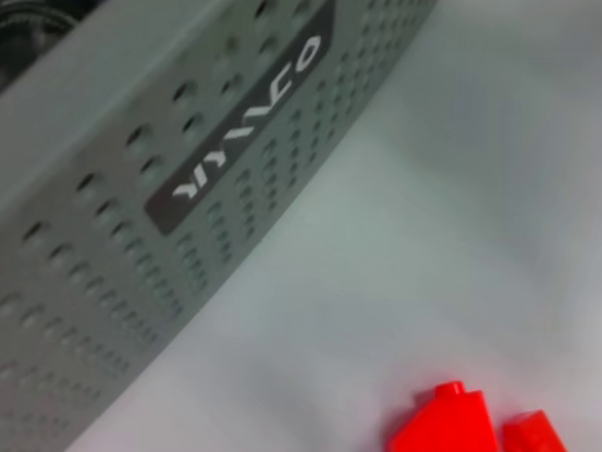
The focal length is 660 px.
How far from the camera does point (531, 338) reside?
9.01 inches

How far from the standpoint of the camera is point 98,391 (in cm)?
17.5

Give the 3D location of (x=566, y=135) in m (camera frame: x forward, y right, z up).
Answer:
(0.255, 0.101, 0.034)

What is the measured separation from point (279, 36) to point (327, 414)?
137 millimetres

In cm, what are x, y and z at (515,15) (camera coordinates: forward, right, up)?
(27.1, 8.7, 8.5)

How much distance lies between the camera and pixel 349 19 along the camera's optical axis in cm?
15.1

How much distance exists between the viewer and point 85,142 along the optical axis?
76 mm

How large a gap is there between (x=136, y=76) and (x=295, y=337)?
15.7 cm

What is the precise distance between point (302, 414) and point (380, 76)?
4.63 inches

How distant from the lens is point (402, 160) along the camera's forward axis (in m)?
0.247

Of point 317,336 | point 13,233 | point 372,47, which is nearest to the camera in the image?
point 13,233

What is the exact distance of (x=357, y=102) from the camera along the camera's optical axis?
0.710ft

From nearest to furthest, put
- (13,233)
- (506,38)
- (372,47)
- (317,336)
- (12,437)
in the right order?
1. (13,233)
2. (12,437)
3. (372,47)
4. (317,336)
5. (506,38)

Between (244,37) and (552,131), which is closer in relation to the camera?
(244,37)

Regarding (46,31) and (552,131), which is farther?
(552,131)

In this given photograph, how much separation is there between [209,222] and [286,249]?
7.9cm

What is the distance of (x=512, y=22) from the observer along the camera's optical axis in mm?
270

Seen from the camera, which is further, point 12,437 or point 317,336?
point 317,336

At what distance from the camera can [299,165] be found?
0.195m

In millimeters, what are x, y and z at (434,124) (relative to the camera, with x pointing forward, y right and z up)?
(252, 51, 38)

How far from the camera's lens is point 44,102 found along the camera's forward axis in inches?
2.96

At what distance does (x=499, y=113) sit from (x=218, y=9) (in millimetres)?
195

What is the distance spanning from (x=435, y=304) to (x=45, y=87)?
177 millimetres
